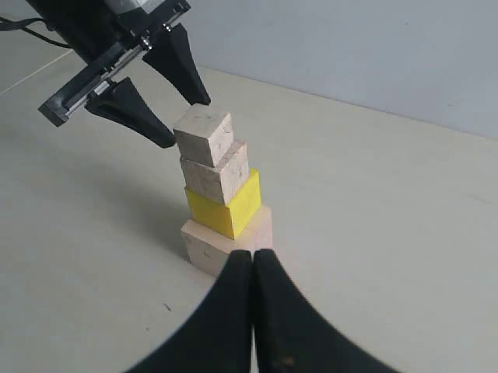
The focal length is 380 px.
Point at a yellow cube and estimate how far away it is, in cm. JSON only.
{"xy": [229, 219], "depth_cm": 41.2}
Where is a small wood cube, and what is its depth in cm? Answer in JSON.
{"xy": [203, 132], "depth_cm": 34.2}
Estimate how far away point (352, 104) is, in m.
0.73
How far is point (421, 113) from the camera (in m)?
0.67
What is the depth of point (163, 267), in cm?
51.9
